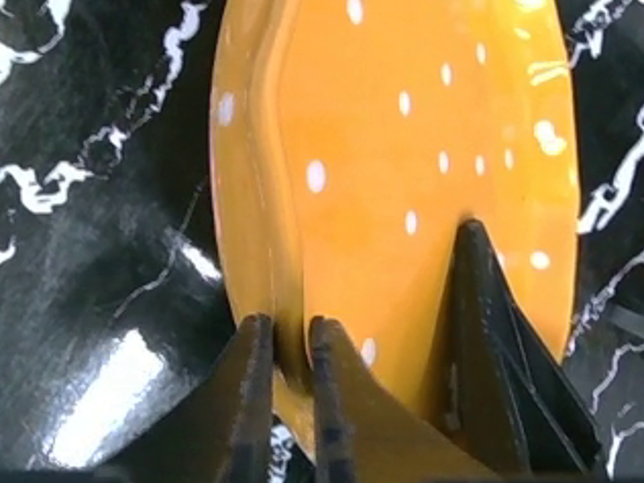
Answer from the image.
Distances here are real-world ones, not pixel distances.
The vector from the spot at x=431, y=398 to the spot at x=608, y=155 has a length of 6 inches.
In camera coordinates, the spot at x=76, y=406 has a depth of 11 inches.
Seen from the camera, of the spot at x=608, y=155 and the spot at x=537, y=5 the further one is the spot at x=608, y=155.
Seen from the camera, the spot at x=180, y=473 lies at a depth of 3 inches.
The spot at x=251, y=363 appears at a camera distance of 4 inches.
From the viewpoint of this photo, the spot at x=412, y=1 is 7 inches away.
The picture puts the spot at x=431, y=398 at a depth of 8 inches.
